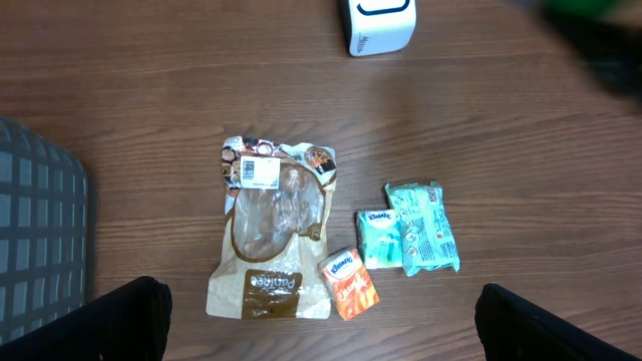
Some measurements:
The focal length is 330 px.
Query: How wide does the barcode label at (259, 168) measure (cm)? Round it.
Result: 5 cm
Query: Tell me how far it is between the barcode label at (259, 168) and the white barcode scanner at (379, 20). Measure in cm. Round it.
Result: 25 cm
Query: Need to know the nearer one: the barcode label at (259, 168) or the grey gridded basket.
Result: the grey gridded basket
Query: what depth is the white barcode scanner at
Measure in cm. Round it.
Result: 42 cm
